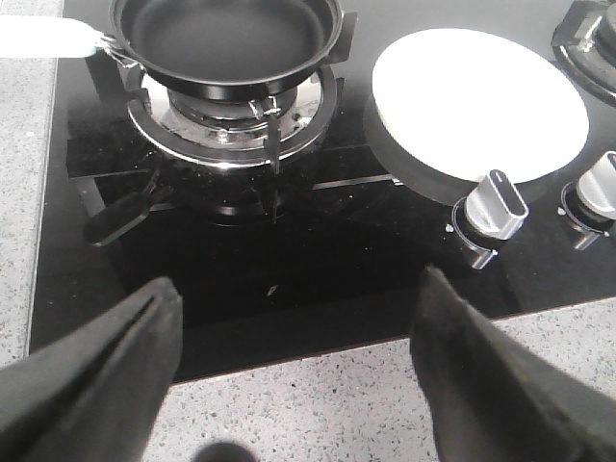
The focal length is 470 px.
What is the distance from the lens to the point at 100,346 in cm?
7.7

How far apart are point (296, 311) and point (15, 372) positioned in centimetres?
24.4

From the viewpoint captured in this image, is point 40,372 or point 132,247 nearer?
point 40,372

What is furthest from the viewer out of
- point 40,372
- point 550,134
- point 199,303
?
point 550,134

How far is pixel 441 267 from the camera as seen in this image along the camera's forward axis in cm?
33.5

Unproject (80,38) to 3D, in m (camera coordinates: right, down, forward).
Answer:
(-0.137, -0.103, 0.287)

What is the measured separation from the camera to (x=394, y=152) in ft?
1.30

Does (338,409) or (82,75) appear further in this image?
(82,75)

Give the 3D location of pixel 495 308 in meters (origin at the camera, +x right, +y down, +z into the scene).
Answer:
(0.125, 0.067, 0.320)

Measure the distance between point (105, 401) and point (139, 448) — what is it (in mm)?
22

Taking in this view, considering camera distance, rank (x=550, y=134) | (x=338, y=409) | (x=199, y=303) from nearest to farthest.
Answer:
1. (x=338, y=409)
2. (x=199, y=303)
3. (x=550, y=134)

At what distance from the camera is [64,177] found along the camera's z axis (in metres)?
0.35

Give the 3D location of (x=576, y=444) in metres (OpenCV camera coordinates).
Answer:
(0.034, 0.030, 0.061)

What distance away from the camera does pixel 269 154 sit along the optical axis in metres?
0.37

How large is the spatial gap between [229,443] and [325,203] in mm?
175

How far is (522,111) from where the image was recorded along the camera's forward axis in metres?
0.44

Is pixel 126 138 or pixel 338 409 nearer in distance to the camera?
pixel 338 409

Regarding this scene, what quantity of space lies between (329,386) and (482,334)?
0.22 m

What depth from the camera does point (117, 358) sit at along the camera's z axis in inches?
3.13

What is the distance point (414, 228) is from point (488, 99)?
0.18 m

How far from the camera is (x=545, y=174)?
0.38 m

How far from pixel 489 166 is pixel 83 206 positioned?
1.012 ft

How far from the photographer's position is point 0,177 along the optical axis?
0.35m
